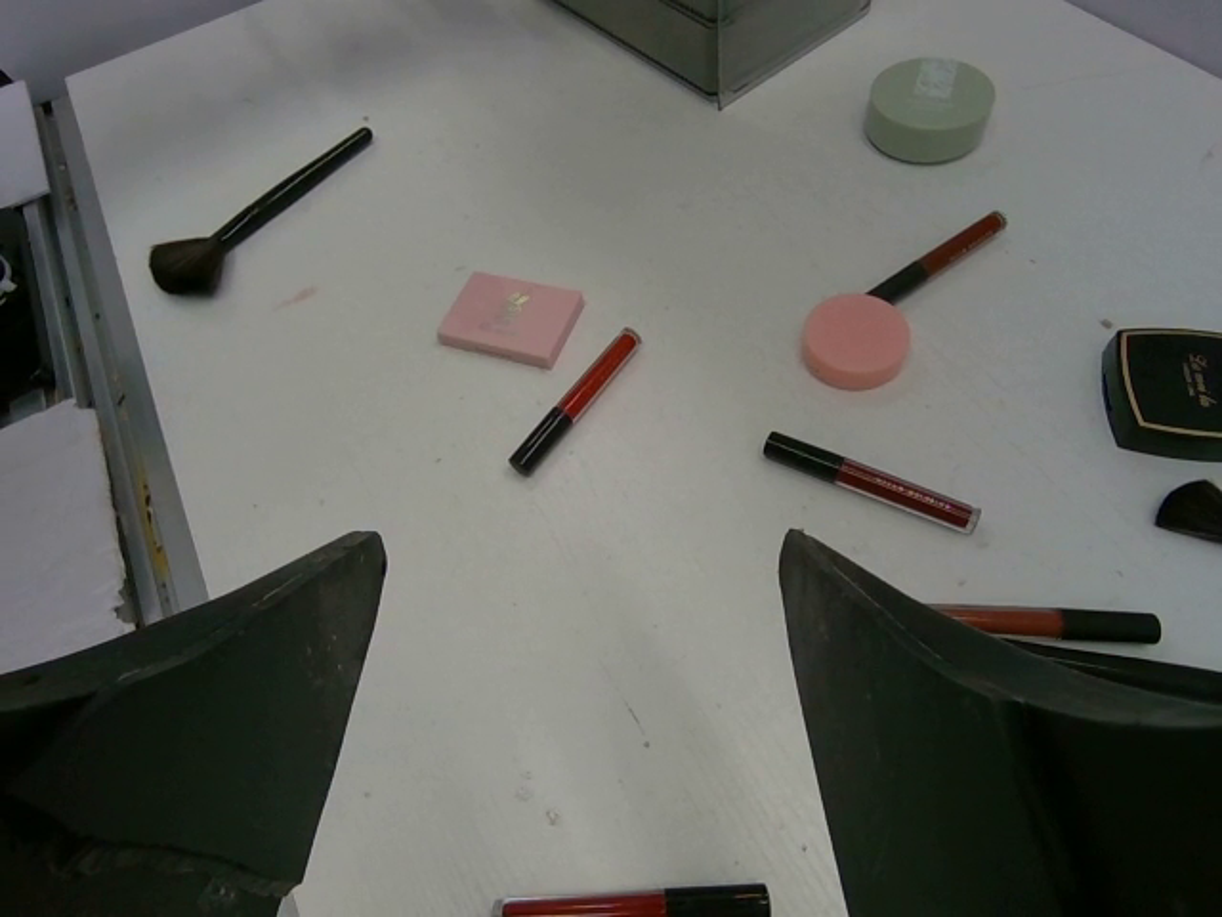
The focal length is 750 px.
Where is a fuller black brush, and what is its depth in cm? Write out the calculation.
Pixel: (1190, 511)
Endpoints: (1188, 484), (1188, 533)
Size in pixels = 533 - 484 = 49 px
True size ≈ 2.3 cm
Distance from the camera = focal length · true size / size in pixels = 750 · 2.3 / 49 = 35.2 cm
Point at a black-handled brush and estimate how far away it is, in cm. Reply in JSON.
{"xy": [184, 266], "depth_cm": 49.0}
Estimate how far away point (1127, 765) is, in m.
0.051
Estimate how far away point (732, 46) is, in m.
0.496
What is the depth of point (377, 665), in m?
0.346
